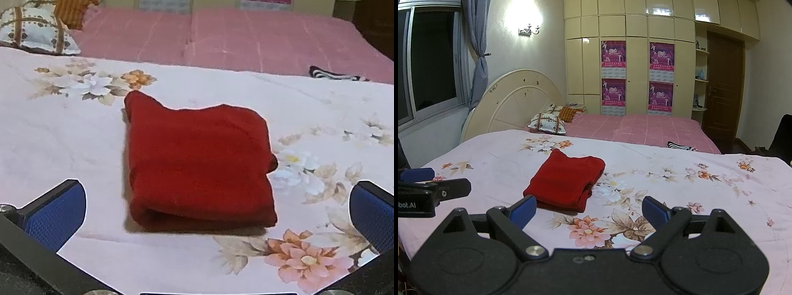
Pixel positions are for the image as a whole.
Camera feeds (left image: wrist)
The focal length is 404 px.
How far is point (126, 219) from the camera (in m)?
0.438
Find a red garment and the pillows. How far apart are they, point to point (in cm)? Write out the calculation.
Red garment: at (198, 157), depth ≈ 48.9 cm
Pillows: at (36, 29), depth ≈ 157.6 cm
Difference across the image ≈ 82.0 cm
Depth difference = 157.6 - 48.9 = 108.7 cm
Distance = sqrt(difference across the image^2 + depth difference^2) = sqrt(82.0^2 + 108.7^2) = 136.2 cm
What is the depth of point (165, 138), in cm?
54.5
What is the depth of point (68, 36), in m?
1.662
